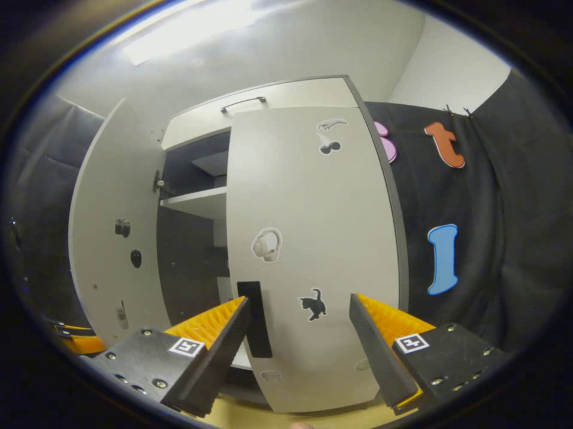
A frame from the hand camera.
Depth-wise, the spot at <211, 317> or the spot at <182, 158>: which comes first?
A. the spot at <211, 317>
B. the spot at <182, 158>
A.
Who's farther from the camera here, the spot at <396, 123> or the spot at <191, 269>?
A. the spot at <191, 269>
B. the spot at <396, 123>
B.
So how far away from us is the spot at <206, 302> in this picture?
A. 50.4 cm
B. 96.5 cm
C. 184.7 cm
A.
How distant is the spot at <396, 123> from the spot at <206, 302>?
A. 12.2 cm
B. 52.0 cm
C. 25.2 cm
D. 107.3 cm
D.
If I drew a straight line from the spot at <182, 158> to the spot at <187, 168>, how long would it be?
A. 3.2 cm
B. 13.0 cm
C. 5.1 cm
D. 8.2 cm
C.
